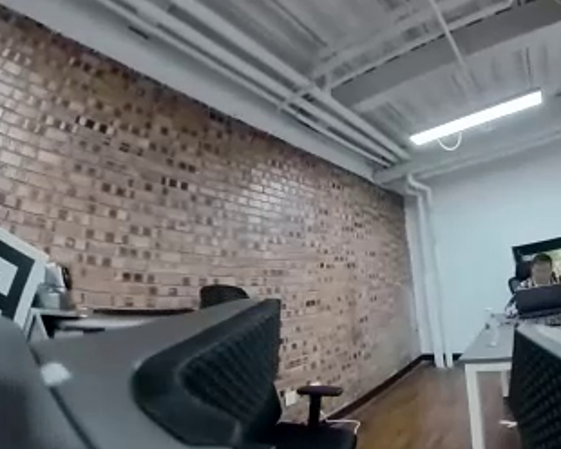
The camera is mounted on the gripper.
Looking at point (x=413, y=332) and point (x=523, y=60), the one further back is point (x=413, y=332).
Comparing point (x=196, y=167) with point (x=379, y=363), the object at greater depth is point (x=379, y=363).
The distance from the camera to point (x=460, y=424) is 4.9 feet.
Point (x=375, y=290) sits 9.0 feet from the camera.
